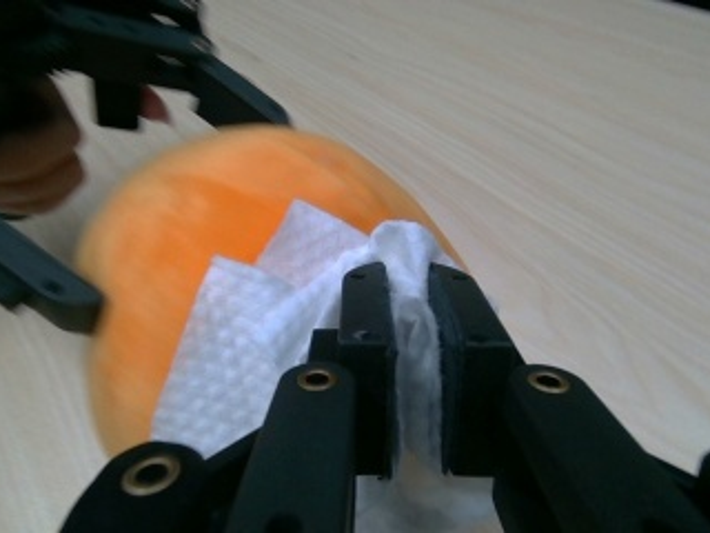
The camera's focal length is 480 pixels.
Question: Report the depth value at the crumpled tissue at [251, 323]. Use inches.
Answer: 4.1

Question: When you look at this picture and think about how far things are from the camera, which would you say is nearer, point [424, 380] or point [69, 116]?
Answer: point [424, 380]

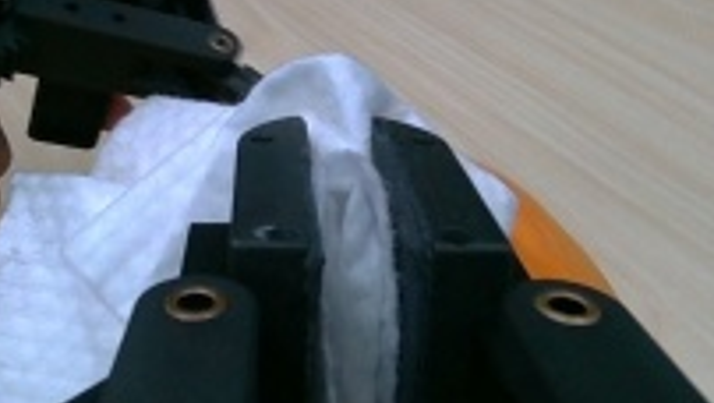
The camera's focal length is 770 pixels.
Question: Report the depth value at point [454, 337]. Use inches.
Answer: 3.1

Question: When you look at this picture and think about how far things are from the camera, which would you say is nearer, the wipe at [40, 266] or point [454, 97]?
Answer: wipe at [40, 266]

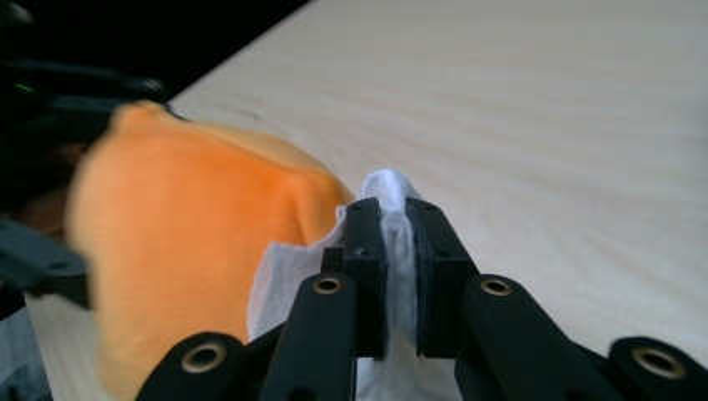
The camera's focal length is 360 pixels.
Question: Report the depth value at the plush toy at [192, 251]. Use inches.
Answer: 5.0

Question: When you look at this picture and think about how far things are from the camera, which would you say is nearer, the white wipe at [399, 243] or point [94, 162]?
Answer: white wipe at [399, 243]

